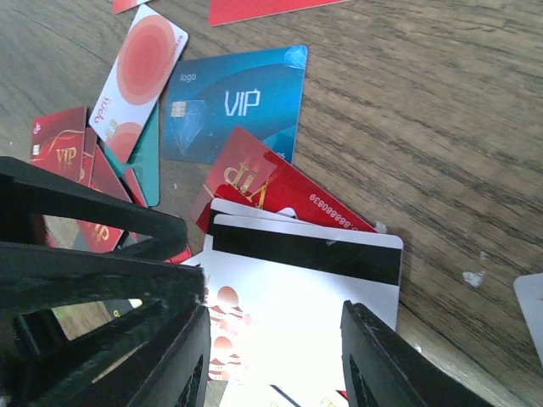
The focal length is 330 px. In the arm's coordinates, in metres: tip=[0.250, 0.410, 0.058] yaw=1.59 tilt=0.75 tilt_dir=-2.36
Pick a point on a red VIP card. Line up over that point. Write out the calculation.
Red VIP card: pixel (57, 131)
Where the gripper would land: (329, 299)
Error right in the picture ~ -0.222 m
Error up in the picture ~ 0.100 m
Picture right, in the arm's axes = (cos(yaw), sin(yaw)) = (cos(1.59), sin(1.59)) = (-0.019, 1.000)
Picture up, in the arm's axes = (-sin(yaw), cos(yaw)) = (-1.000, -0.019)
Move = error right * picture right + error up * picture up = -0.222 * (-0.019, 1.000) + 0.100 * (-1.000, -0.019) = (-0.096, -0.224) m
Target = tip + move = (0.250, 0.410) + (-0.096, -0.224) = (0.154, 0.186) m
Distance to move = sqrt((-0.096)**2 + (-0.224)**2) = 0.244 m
Lined up to begin with (within 0.02 m)? 0.244 >= 0.02, so no
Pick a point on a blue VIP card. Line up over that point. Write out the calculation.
Blue VIP card: pixel (249, 91)
Where the gripper would land: (329, 299)
Error right in the picture ~ -0.038 m
Error up in the picture ~ 0.092 m
Picture right, in the arm's axes = (cos(yaw), sin(yaw)) = (cos(1.59), sin(1.59)) = (-0.019, 1.000)
Picture up, in the arm's axes = (-sin(yaw), cos(yaw)) = (-1.000, -0.019)
Move = error right * picture right + error up * picture up = -0.038 * (-0.019, 1.000) + 0.092 * (-1.000, -0.019) = (-0.091, -0.040) m
Target = tip + move = (0.250, 0.410) + (-0.091, -0.040) = (0.159, 0.370) m
Distance to move = sqrt((-0.091)**2 + (-0.040)**2) = 0.099 m
Lined up to begin with (within 0.02 m)? 0.099 >= 0.02, so no
